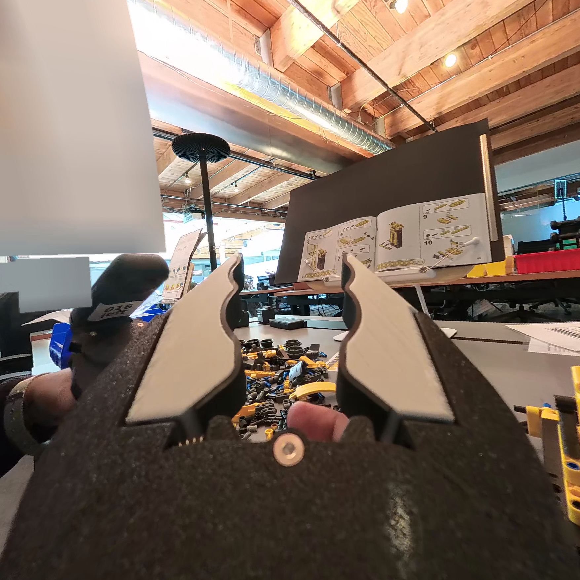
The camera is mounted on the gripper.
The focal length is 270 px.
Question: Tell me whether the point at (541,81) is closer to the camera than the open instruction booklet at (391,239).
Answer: No.

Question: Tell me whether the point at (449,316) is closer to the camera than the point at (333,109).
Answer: No.

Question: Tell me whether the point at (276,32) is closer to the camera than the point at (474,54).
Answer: Yes.

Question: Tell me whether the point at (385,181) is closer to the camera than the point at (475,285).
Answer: Yes.

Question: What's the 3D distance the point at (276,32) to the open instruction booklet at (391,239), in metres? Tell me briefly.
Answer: I get 3.28 meters.

